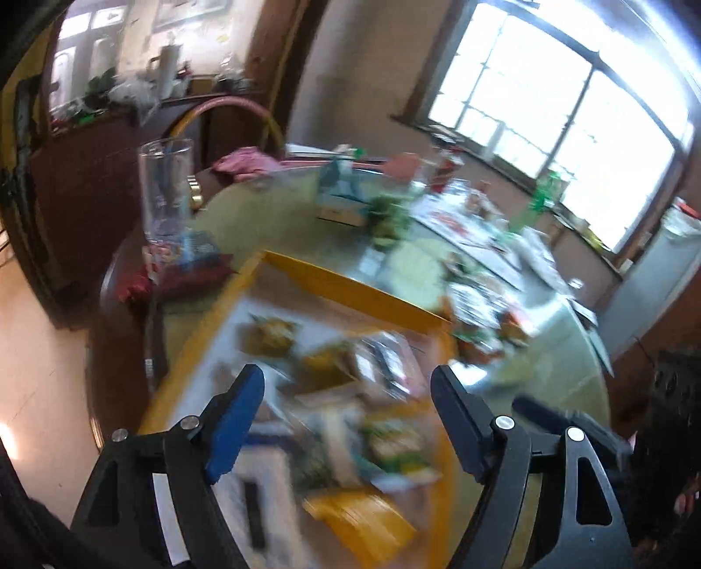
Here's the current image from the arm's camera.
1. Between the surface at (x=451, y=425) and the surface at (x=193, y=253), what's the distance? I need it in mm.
Approximately 329mm.
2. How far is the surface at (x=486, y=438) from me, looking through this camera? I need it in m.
It's 0.066m away.
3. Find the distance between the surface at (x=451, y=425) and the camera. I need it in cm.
8.6cm.
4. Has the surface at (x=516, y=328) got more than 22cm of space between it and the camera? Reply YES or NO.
YES.
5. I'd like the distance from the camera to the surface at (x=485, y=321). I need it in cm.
Around 32.6cm.
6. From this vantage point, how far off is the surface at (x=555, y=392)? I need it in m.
The camera is 0.368m from the surface at (x=555, y=392).
